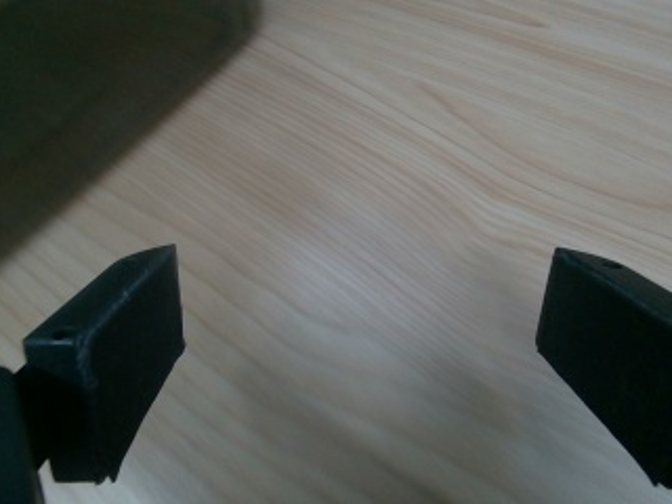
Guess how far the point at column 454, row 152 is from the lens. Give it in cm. 15.6 cm
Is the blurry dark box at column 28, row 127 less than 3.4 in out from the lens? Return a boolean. False
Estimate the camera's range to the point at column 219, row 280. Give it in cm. 13.3 cm
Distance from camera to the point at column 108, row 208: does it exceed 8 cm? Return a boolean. True
